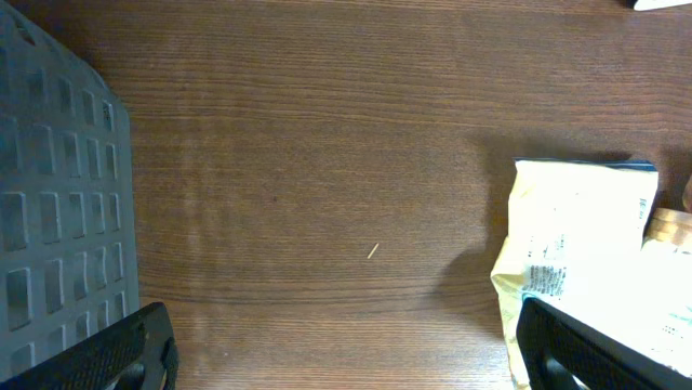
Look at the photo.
What forward advance puts the fingertips level with the grey basket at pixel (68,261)? Tell me briefly. About 93 mm along the axis.
The grey basket, relative to the gripper: left side or right side? Tell me briefly. left
